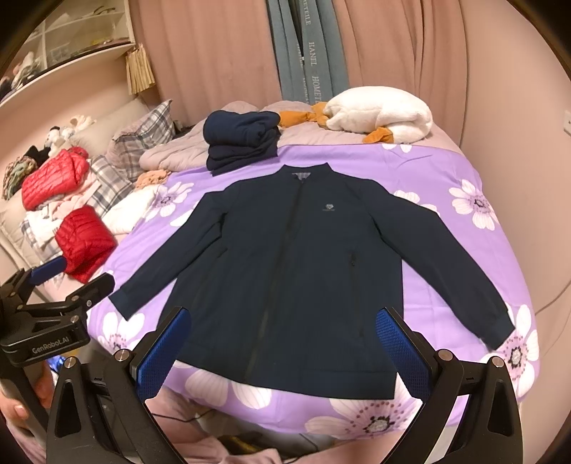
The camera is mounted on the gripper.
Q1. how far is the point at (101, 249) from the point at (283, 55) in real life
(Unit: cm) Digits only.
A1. 142

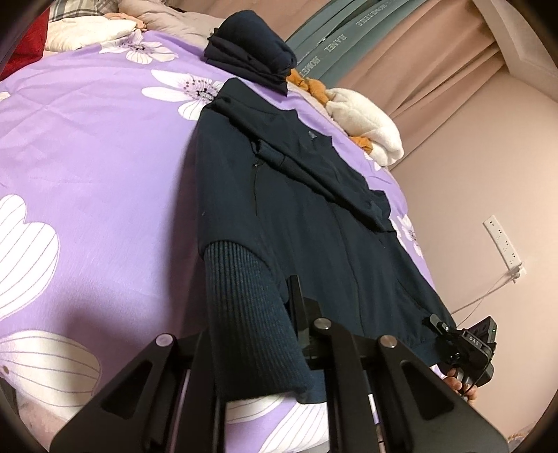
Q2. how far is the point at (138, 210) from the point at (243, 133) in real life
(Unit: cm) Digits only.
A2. 23

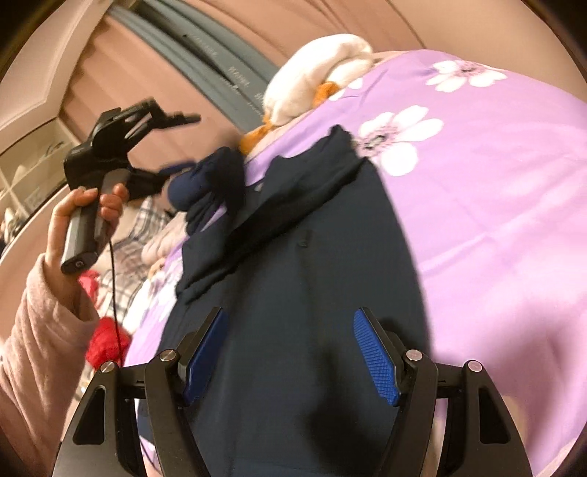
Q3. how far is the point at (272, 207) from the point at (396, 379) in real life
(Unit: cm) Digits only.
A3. 32

